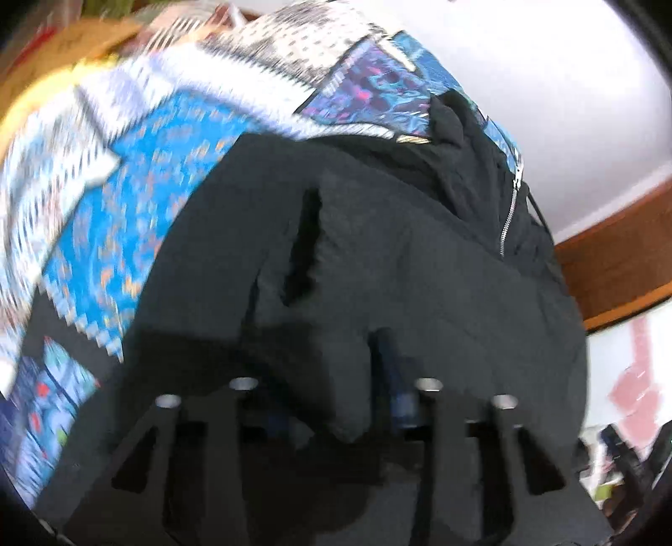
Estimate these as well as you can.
How far is the point at (307, 223) from where the picture was taken (cm)? Return JSON. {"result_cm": 15.0}
When you look at this picture and think about how far things are from the camera, which would you say is nearer, the point at (267, 332) or the point at (224, 410)? Return JSON. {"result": "point at (224, 410)"}
Is it the point at (377, 80) or the point at (325, 156) that's farther from the camera? Return JSON. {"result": "point at (377, 80)"}
distance from camera to the point at (540, 173) (cm)? Return JSON. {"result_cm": 118.9}
depth of the point at (208, 224)
I need it in cm. Return JSON. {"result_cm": 14.4}
